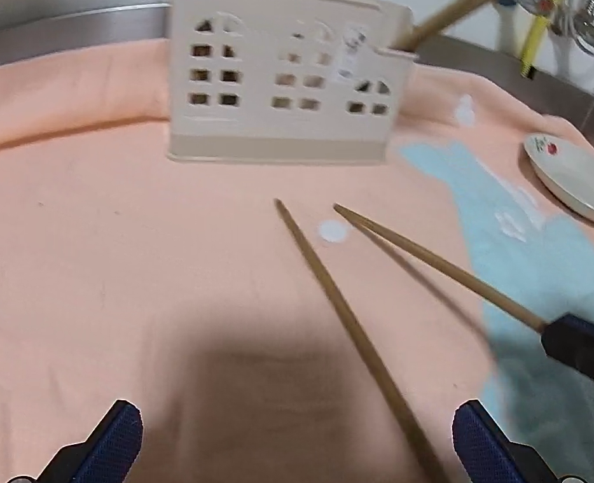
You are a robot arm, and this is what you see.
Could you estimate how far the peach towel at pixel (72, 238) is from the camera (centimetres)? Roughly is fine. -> In this image, the depth of the peach towel at pixel (72, 238) is roughly 22 centimetres.
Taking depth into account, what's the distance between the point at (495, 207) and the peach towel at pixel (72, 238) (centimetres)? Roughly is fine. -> From the point at (495, 207) to the peach towel at pixel (72, 238) it is 35 centimetres.
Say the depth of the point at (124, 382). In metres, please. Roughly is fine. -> The camera sees the point at (124, 382) at a depth of 0.16 metres.
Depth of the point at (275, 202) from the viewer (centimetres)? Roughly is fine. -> Looking through the camera, the point at (275, 202) is about 28 centimetres away.
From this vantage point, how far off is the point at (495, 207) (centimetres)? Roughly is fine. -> Along the camera's viewing axis, the point at (495, 207) is 33 centimetres out.
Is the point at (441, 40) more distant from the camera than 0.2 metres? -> Yes
